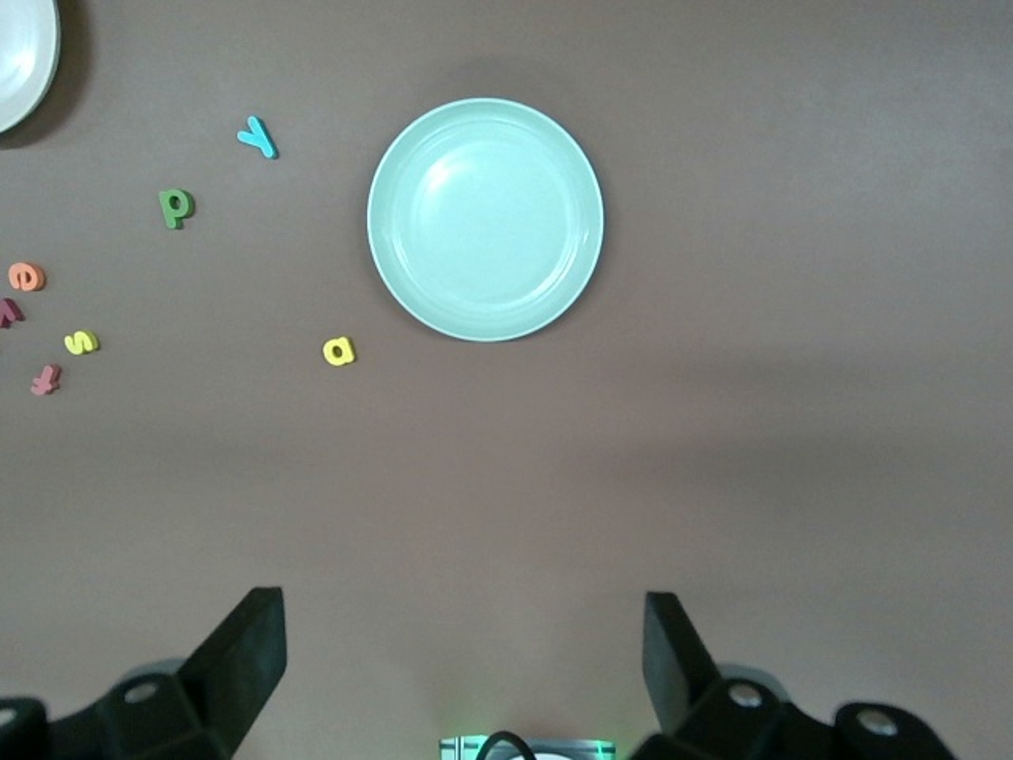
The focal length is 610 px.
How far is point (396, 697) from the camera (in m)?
0.667
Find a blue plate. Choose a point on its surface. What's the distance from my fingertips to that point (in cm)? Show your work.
Where the fingertips would meet: pixel (470, 605), depth ≈ 16.4 cm
Blue plate: pixel (486, 217), depth ≈ 53.2 cm
Ahead = object depth − fingertip depth = 53.2 − 16.4 = 36.8 cm
Right of the fingertips ≈ -1.0 cm
Down from the fingertips ≈ -20.3 cm
Distance = √(ahead² + right² + down²) = √(36.8² + (-1.0)² + (-20.3)²) = 42.0 cm
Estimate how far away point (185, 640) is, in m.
0.654
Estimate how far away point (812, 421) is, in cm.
57.7
